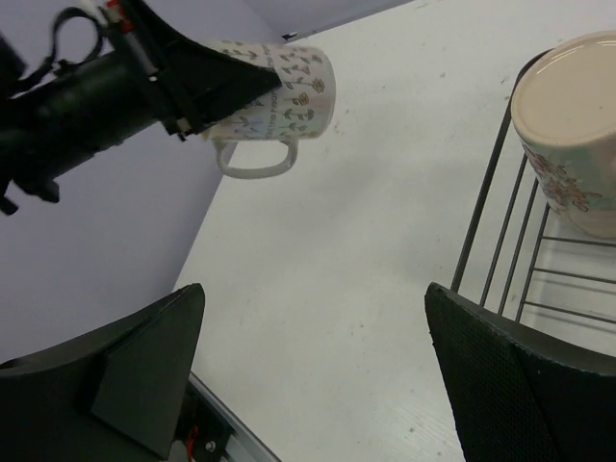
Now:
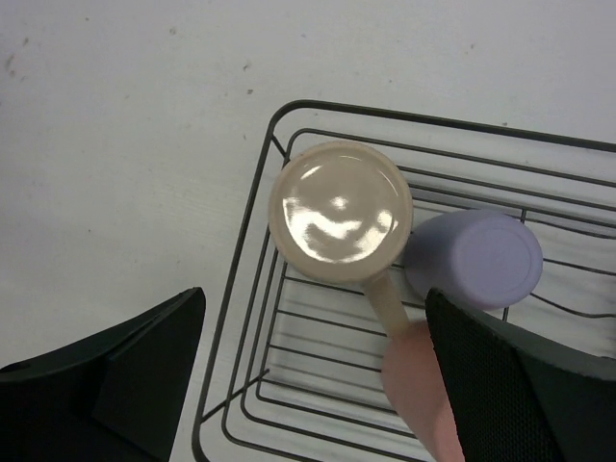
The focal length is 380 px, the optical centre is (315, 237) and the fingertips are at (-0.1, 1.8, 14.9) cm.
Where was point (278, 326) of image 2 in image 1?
[534, 292]
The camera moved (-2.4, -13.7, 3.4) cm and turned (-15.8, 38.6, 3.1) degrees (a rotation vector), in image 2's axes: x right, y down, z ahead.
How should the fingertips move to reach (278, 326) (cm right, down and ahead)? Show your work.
Same point in image 1: (534, 292)
Lens distortion: small
Without the rotation = (534, 292) rotated by (15.8, -38.6, -3.1) degrees = (256, 179)
Disparity in y = 179 − 326 = -147 px
Pixels from centre = 179 − 237 = -58 px
Depth = (focal length × move down − pixels from centre × move ahead) ÷ disparity = (380 × (-13.7) − (-58) × 3.4) ÷ (-147) = (-5206 − (-197.2)) ÷ (-147) = -5008.8 ÷ (-147) = 34.1 cm
Right of the camera = (x − centre x) × depth ÷ focal length = (278 − 315) × 34.1 ÷ 380 = -3.3 cm
Down from the camera = (y − centre y) × depth ÷ focal length = (326 − 237) × 34.1 ÷ 380 = 8.0 cm
From the fingertips = (right, down, depth) − fingertips = (-3.3, 8.0, 34.1) − (-0.1, 1.8, 14.9) = (-3.2, 6.2, 19.2) cm
Between the fingers? no
